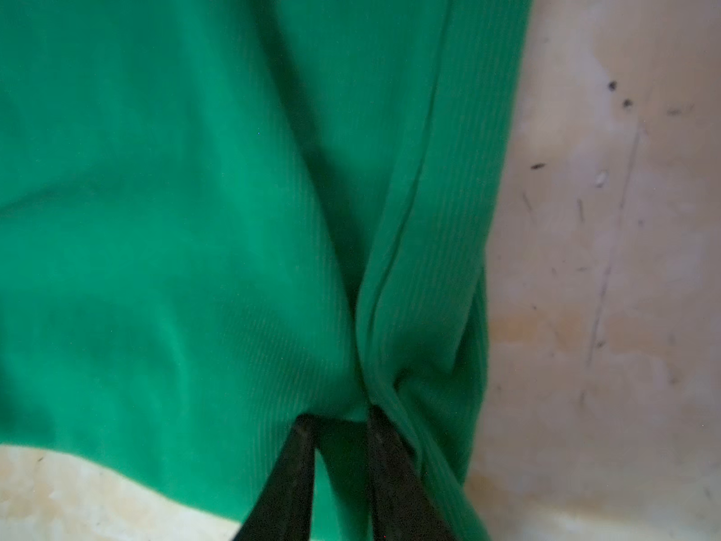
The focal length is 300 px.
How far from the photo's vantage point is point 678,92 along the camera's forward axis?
0.077 meters

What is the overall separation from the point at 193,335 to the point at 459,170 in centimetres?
9.5

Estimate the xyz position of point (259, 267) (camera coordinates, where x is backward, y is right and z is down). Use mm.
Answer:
(-92, -31, -1)

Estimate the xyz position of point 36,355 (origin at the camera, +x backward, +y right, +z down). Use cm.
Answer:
(-11.6, -13.4, 3.3)

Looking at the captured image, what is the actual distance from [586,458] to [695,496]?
0.086 ft

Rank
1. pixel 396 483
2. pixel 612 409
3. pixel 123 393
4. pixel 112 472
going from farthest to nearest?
pixel 112 472 > pixel 123 393 > pixel 612 409 > pixel 396 483

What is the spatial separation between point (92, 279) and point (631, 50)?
0.564ft

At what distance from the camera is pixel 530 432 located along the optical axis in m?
0.095

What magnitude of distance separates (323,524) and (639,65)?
150 millimetres

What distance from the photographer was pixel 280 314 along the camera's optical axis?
0.094 meters

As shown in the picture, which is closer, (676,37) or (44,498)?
(676,37)

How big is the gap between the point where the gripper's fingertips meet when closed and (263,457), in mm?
29

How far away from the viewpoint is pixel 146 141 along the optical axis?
91mm

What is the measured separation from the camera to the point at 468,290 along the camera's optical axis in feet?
0.281

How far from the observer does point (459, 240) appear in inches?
3.29

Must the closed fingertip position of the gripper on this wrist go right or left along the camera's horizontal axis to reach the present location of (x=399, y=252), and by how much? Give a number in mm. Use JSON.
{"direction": "right", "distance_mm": 19}

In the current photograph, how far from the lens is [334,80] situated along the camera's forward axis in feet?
0.266

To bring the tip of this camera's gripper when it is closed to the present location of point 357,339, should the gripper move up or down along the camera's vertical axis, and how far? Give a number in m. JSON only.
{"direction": "up", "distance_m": 0.029}

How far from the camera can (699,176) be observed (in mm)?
78

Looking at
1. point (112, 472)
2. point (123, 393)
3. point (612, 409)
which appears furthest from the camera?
point (112, 472)

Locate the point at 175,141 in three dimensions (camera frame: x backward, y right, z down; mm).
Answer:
(-89, -57, -37)

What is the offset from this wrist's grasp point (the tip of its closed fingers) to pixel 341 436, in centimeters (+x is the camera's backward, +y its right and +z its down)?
(-0.1, 0.2, 0.0)

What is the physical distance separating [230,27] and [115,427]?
0.467 feet

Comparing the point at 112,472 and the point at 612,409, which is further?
the point at 112,472

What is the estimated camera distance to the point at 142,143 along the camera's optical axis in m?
0.091

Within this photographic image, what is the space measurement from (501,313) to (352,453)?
59 millimetres
